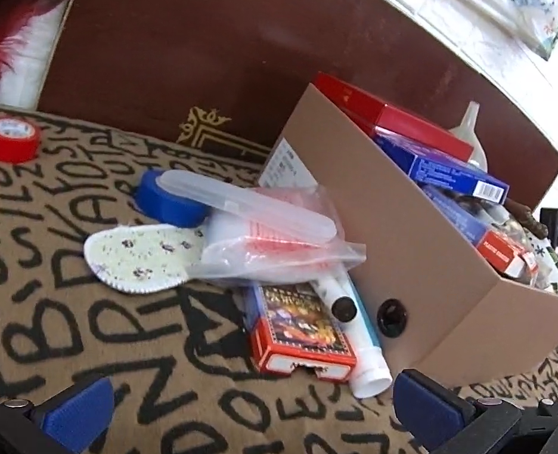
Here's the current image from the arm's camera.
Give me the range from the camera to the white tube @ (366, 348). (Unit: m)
about 0.28 m
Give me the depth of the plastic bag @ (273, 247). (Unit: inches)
about 11 in
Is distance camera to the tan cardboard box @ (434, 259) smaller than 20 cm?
no
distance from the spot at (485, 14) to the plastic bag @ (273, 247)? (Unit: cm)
about 52 cm
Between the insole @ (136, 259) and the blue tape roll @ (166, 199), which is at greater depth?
the blue tape roll
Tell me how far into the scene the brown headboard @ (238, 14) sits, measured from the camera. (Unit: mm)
about 421 mm
